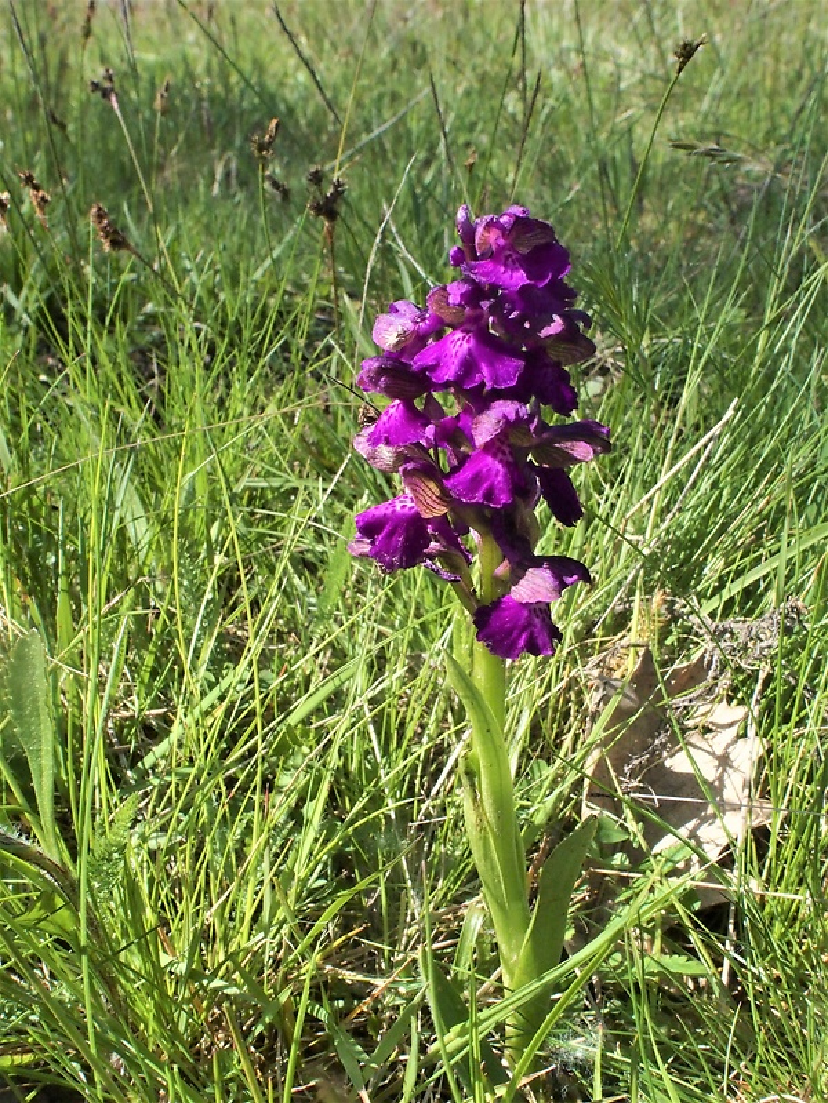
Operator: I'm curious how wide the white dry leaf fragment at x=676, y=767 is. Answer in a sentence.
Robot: Edge to edge, the white dry leaf fragment at x=676, y=767 spans 4.4 centimetres.
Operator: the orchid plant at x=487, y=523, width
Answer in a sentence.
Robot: Width-wise, the orchid plant at x=487, y=523 comes in at 4.4 centimetres.
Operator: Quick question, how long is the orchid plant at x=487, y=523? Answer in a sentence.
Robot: The estimate for the length of the orchid plant at x=487, y=523 is 16.9 centimetres.
